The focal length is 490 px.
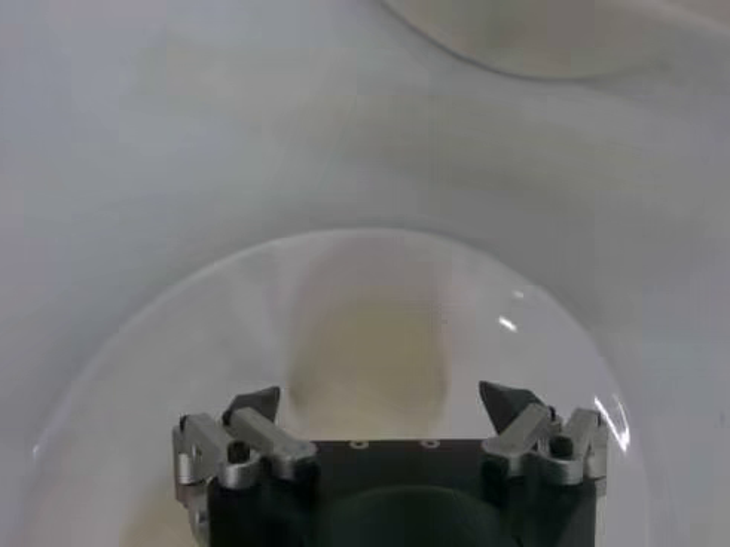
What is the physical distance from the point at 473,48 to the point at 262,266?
0.540 ft

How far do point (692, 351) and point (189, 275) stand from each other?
299 mm

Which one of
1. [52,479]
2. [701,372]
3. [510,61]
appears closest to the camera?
[52,479]

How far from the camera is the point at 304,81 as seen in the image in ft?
0.82

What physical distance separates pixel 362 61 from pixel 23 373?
8.80 inches

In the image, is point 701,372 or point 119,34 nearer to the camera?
point 119,34

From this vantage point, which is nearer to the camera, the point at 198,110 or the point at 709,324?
the point at 198,110

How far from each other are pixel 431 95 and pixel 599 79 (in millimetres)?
107

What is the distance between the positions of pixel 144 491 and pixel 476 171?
0.764ft

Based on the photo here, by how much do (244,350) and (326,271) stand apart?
55 millimetres

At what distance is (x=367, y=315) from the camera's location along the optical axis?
247 mm

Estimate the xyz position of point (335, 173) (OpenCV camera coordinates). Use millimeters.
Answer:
(-15, -52, 253)

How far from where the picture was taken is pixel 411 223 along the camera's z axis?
262mm

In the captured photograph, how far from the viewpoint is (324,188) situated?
252 millimetres

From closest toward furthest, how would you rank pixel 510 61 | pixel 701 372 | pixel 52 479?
pixel 52 479 → pixel 510 61 → pixel 701 372

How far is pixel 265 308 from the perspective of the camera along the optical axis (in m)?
0.23

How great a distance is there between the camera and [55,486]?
215 mm

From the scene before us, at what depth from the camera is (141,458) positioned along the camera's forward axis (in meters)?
0.23

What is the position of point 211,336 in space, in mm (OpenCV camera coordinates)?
(-73, 30, 231)

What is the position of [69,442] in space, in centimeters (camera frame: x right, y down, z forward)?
(-13.3, 7.6, 21.6)

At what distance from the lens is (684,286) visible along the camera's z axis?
0.30 m

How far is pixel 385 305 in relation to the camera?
0.25 m

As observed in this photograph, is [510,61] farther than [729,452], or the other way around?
[729,452]
